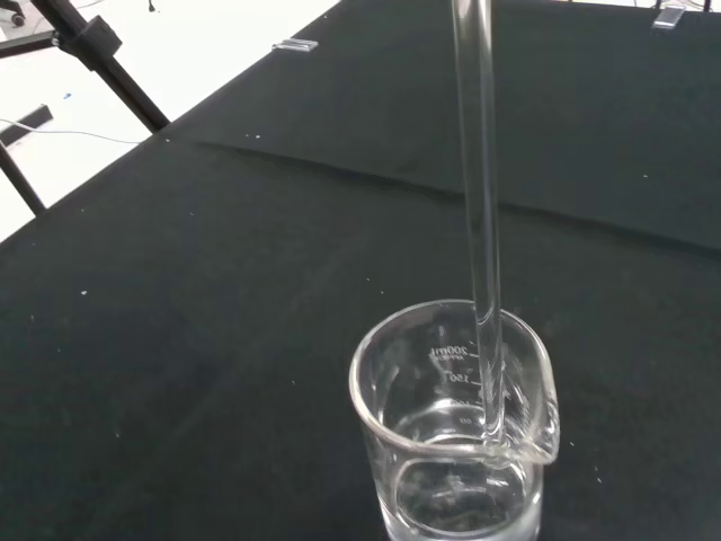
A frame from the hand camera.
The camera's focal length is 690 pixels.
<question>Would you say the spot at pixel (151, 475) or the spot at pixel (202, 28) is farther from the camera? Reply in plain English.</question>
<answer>That would be the spot at pixel (202, 28).</answer>
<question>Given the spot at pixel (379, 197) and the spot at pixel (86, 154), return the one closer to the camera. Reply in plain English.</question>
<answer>The spot at pixel (379, 197) is closer to the camera.</answer>
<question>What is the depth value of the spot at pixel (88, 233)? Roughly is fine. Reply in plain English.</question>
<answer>Depth: 0.49 meters.</answer>
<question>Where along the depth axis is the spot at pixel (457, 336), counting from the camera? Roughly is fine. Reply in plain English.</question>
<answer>That's 0.26 meters.</answer>
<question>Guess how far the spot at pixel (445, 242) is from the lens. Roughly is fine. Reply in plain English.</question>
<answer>0.43 meters, roughly.</answer>
